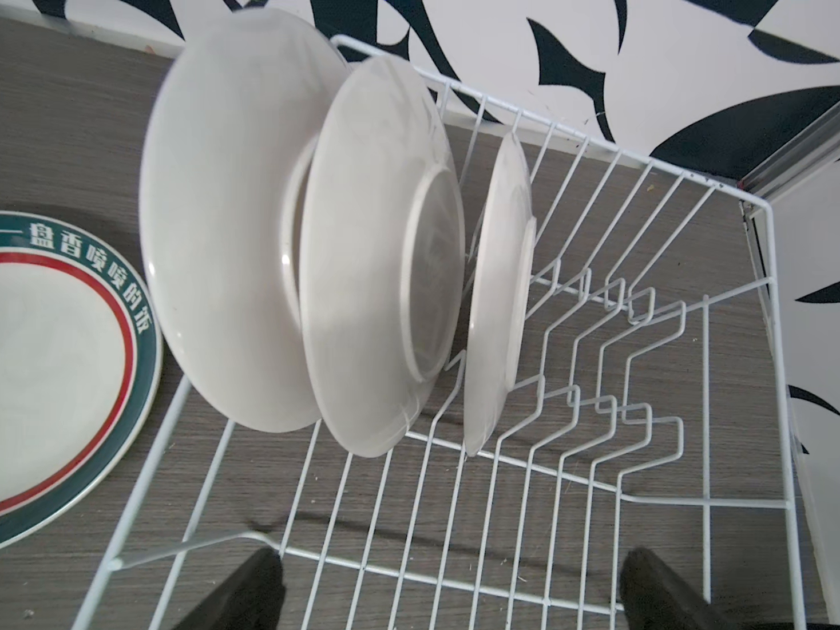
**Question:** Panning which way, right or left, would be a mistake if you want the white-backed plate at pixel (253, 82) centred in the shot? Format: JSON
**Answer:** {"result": "right"}

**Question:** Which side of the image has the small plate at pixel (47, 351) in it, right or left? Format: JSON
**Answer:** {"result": "left"}

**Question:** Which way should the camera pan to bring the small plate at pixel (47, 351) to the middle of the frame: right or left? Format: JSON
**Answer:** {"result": "left"}

